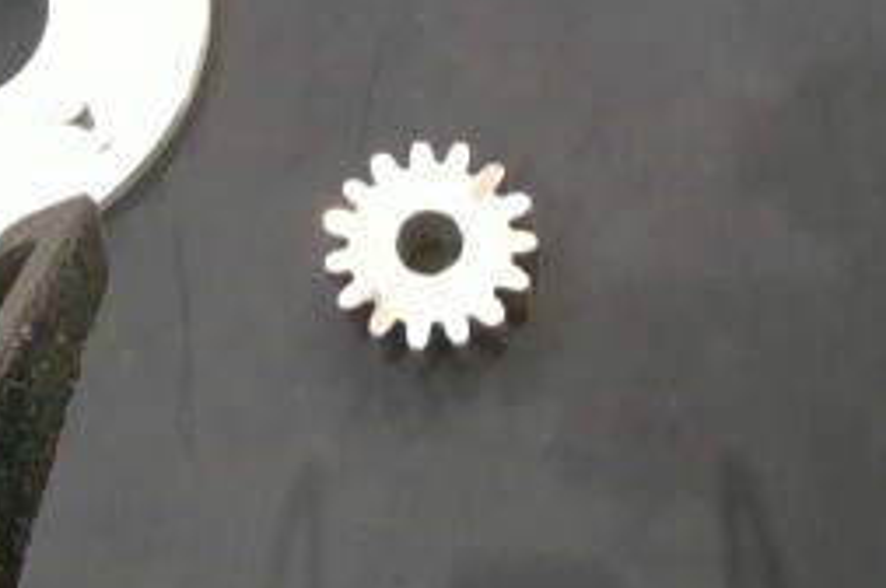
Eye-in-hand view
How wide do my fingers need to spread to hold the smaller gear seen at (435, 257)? A grasp on the smaller gear seen at (435, 257) requires a jaw opening of about 4.8 cm.
